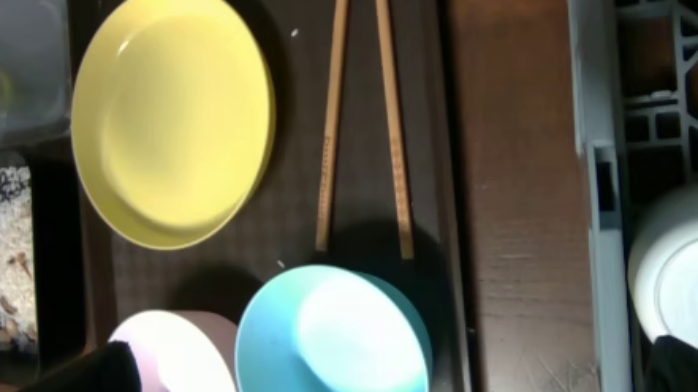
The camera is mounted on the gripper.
Guess how far the spot at (249, 275) is from the lens. Give it in mm. Answer: Maybe 360mm.
which one is more distant the spot at (543, 318) or the spot at (124, 59) Answer: The spot at (124, 59) lies farther out.
Based on this photo, what's the distance between the spot at (241, 124) and the spot at (124, 59)? Give it in mm. Answer: About 119mm apart.
Out of the spot at (89, 283) and the spot at (472, 122), which one is the farther away? Answer: The spot at (89, 283) is more distant.
Tell me the distance between the spot at (89, 283) and the spot at (543, 318). Give it in mm. Answer: Around 354mm, point to point.
Which is nearer to us in this shot, the spot at (241, 124) or the spot at (538, 103)? Answer: It looks like the spot at (538, 103) is nearer.
